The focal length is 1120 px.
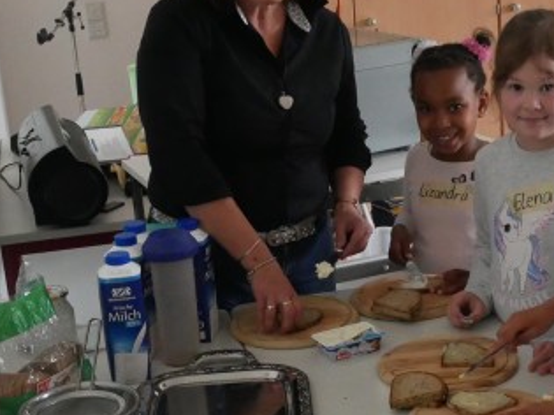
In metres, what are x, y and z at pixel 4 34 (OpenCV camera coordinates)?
(-1.16, -0.73, 4.91)

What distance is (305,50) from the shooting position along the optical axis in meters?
2.16

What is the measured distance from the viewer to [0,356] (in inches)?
67.8

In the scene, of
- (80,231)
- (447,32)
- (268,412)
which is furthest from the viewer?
(447,32)

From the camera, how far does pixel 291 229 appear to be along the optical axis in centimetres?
218

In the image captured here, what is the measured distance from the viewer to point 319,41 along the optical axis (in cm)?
218

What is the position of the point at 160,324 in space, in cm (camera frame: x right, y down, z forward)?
(-19, 20, 188)

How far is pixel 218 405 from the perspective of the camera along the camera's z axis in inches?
67.2

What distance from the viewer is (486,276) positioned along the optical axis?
2.06 metres

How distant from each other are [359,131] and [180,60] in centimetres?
47

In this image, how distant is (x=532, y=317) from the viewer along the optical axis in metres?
1.82

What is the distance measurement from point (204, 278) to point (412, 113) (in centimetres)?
150

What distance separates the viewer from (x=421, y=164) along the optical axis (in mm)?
2352

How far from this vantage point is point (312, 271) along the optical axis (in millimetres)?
2248

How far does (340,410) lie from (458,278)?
57 centimetres

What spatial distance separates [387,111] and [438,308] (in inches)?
51.9

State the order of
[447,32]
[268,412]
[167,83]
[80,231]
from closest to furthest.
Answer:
[268,412], [167,83], [80,231], [447,32]

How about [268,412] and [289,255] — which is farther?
[289,255]

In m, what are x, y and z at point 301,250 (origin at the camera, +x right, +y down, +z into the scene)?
(0.05, 0.09, 2.23)

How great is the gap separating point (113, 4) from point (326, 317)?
10.6 ft

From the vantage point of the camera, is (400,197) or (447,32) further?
(447,32)

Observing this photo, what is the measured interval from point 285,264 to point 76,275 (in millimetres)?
1313

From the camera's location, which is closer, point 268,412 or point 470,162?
point 268,412
